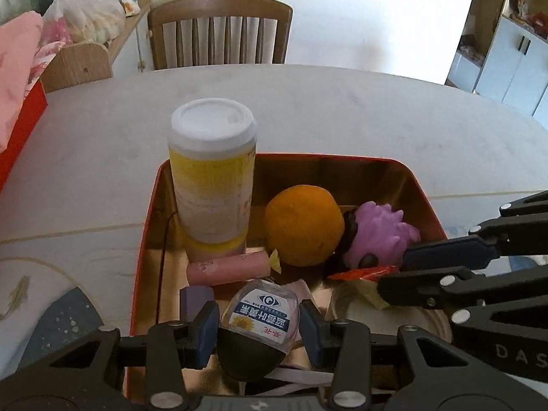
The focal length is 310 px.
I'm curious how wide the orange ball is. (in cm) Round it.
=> 5
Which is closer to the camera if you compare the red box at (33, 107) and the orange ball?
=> orange ball
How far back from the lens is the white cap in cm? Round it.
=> 14
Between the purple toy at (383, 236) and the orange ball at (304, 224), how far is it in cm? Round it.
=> 5
